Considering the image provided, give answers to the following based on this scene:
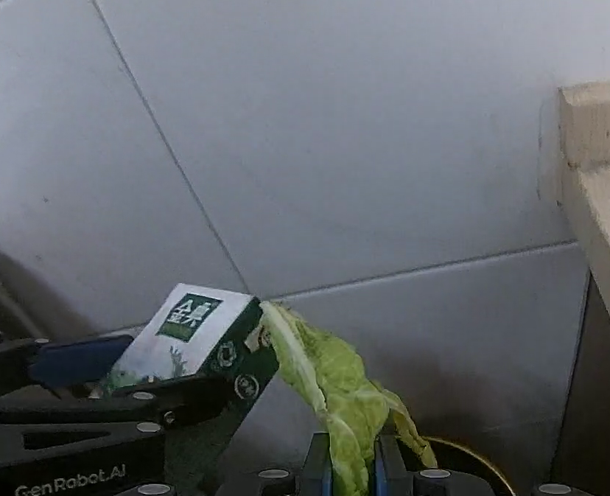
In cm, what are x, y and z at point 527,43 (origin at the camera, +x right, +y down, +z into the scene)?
(10.1, -9.9, 23.2)

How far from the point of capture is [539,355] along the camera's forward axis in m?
0.398

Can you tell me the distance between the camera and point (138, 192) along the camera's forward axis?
0.992 ft

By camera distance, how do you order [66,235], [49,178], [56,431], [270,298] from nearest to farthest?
1. [56,431]
2. [49,178]
3. [66,235]
4. [270,298]

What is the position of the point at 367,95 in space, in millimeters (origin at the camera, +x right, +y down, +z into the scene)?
(29, -74, 259)

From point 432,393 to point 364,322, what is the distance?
0.114 meters

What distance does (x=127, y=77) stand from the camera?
252 mm

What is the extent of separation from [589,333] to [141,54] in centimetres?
33.3

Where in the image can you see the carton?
(205, 339)

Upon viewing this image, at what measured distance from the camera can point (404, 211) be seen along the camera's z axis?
0.309m

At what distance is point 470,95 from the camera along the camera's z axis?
255mm

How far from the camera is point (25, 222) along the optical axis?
1.034 feet

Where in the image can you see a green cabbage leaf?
(351, 413)

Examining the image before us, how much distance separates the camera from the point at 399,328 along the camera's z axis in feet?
1.251

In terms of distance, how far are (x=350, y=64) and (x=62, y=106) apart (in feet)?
0.481

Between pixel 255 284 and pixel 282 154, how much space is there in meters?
0.101

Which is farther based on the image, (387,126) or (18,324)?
(18,324)

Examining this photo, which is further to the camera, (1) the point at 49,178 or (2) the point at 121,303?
(2) the point at 121,303

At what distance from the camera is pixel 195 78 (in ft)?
0.834
